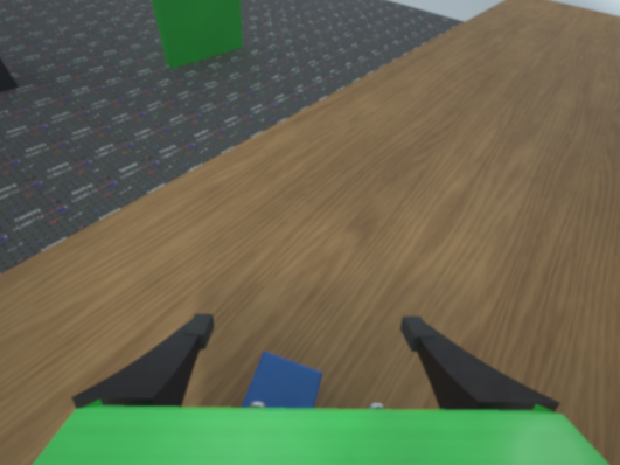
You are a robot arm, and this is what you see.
1. Point (611, 37) and the block near (283, 383): which is further from the camera?
a) the block near (283, 383)
b) point (611, 37)
b
2. which is deeper point (103, 304) or point (496, 257)
a) point (103, 304)
b) point (496, 257)
b
3. Estimate the camera's range to point (78, 105).
a) 3.208 m
b) 0.761 m
c) 1.563 m
c
